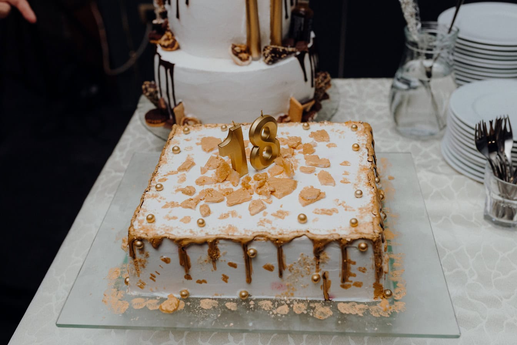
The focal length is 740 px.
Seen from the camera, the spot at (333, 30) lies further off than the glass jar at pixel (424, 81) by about 0.42 m.
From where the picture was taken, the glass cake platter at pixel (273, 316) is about 0.88 m away.
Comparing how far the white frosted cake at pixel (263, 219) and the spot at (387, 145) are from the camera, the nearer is the white frosted cake at pixel (263, 219).
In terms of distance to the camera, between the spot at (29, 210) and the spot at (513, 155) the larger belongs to the spot at (29, 210).
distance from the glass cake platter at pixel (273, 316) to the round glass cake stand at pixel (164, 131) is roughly 0.44 m
